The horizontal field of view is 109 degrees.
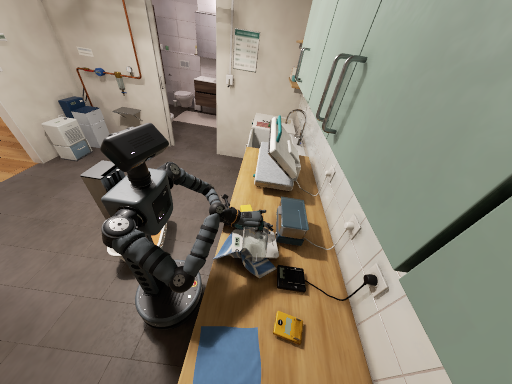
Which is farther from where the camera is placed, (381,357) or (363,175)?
(381,357)

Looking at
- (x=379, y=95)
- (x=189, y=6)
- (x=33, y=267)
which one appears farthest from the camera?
(x=189, y=6)

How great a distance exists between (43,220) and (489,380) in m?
2.900

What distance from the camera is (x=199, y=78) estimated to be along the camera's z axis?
417.8 centimetres

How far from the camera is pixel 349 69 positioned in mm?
412

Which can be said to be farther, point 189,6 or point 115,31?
point 189,6

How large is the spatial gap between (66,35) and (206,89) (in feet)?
7.360

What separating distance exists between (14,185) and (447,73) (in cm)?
362.7

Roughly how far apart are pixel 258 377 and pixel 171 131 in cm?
341.6

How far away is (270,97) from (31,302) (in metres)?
3.168

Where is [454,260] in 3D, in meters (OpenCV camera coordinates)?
(0.162, 0.056, 0.149)

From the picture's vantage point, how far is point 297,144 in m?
2.005

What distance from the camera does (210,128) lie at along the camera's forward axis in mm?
4183

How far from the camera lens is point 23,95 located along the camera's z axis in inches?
86.76

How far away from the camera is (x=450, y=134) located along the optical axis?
16.8cm

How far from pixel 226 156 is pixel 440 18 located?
323.4 centimetres

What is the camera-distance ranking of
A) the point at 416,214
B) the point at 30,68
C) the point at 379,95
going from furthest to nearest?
the point at 30,68
the point at 379,95
the point at 416,214

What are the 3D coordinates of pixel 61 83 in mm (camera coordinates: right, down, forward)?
(-2751, -1535, 2585)

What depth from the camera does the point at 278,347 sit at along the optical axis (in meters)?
0.617

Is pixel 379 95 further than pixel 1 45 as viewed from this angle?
No

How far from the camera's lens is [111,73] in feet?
8.437

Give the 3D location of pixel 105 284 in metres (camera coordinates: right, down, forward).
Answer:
(-1.229, 0.755, 1.492)

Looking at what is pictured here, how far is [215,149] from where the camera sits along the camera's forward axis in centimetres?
346.0
